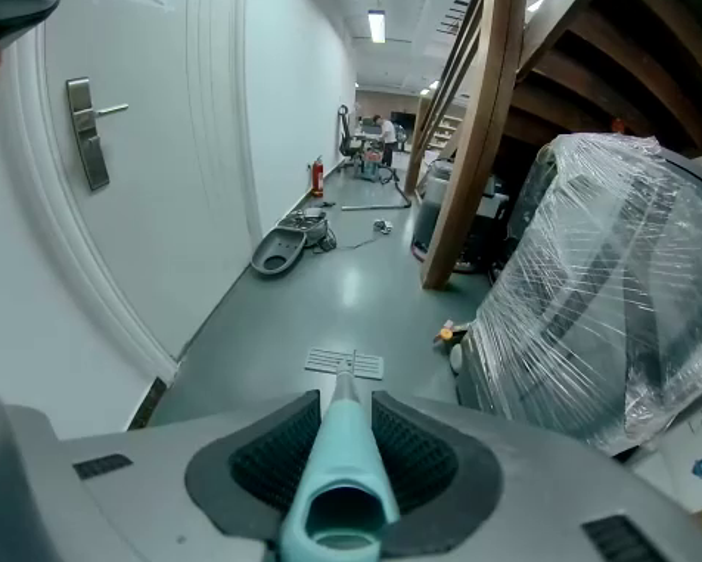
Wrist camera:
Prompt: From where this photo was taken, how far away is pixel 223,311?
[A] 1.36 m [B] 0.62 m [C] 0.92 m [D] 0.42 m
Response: A

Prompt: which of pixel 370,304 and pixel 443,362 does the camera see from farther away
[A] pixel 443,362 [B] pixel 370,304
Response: B

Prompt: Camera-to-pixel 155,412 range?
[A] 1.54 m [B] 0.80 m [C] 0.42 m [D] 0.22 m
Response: B

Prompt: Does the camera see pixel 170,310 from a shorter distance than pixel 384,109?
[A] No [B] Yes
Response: B

